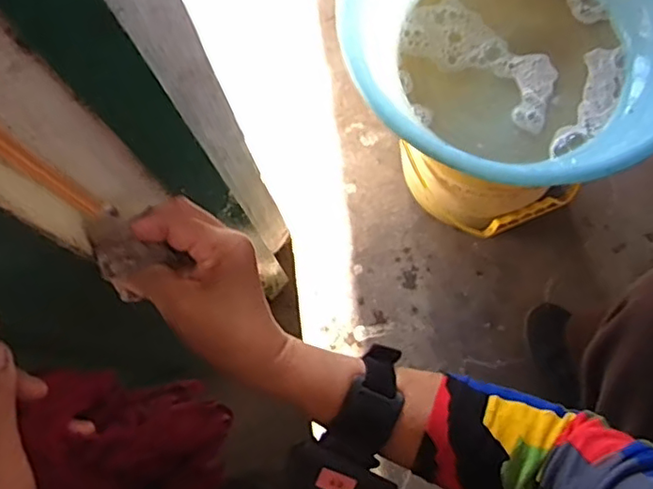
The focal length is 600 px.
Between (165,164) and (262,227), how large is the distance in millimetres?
347

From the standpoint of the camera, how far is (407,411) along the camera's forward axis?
1.221ft

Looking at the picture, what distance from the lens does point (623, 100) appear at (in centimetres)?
60.9

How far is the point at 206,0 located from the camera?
1.030 metres

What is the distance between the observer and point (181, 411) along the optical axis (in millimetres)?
378

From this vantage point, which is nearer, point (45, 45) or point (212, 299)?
point (45, 45)

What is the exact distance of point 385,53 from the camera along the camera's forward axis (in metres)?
0.638

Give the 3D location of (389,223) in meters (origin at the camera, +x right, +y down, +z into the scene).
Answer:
(0.095, -0.030, 0.890)

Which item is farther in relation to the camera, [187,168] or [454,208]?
[454,208]

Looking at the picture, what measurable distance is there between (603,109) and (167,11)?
0.448 m

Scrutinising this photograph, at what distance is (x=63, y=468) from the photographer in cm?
30.9

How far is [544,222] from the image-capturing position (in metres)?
0.859

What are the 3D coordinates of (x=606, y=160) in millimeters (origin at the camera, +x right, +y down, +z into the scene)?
(239, -72, 498)

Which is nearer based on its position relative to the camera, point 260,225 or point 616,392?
point 616,392

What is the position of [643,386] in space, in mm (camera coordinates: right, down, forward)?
(219, 98, 397)

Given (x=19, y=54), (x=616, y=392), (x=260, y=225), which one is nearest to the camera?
(x=19, y=54)

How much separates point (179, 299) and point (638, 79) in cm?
51.7

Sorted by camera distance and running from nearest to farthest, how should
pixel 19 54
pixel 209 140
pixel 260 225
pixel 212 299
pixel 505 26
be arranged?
pixel 19 54 → pixel 212 299 → pixel 209 140 → pixel 505 26 → pixel 260 225

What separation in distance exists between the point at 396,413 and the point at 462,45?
1.423 ft

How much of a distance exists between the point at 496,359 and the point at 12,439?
64.1 cm

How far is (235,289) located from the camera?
36.7 cm

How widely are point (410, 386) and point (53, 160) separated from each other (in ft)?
0.810

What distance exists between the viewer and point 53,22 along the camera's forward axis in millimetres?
284
